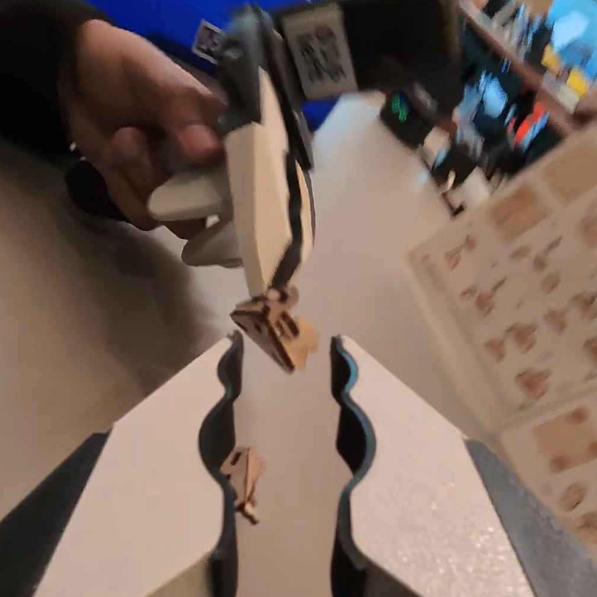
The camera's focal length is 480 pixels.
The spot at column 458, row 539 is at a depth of 3 in.
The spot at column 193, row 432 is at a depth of 4 in.
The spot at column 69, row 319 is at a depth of 9 in.
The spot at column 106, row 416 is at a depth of 8 in.
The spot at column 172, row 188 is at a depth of 8 in.
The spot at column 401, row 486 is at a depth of 3 in.
